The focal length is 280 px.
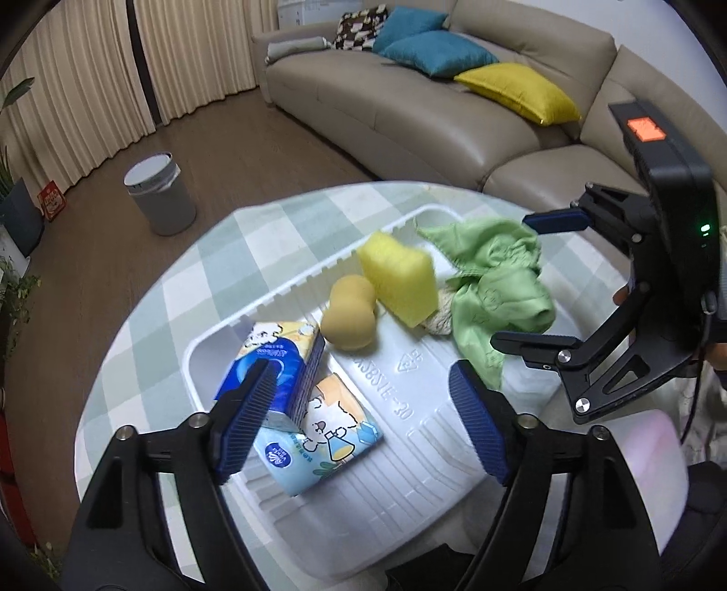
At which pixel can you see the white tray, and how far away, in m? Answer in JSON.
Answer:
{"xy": [410, 455], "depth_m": 0.168}

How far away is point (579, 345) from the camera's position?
10.9 centimetres

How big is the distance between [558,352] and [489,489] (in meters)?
0.117

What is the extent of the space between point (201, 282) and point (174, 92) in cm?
244.2

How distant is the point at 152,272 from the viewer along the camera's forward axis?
0.816 m

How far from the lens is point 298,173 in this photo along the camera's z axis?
1077 mm

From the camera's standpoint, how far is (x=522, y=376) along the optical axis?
194 mm

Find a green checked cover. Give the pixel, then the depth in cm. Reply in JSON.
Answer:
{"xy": [181, 281], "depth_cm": 24.8}

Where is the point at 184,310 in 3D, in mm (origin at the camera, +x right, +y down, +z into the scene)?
(-169, 19, 230)

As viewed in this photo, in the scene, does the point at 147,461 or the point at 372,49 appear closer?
the point at 147,461

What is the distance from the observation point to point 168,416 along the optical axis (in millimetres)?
176

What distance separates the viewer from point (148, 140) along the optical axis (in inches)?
59.86

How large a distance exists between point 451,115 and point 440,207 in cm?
58.2

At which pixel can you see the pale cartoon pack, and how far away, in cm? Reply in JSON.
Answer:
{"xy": [318, 431], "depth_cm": 15.3}

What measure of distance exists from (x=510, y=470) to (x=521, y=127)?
0.898 metres

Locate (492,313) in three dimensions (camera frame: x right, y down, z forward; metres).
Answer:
(0.090, 0.015, 0.177)

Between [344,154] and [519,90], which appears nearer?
[519,90]

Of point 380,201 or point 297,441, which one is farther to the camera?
point 380,201

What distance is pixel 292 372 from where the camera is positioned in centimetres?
15.6

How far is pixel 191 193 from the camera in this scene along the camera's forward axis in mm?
1048
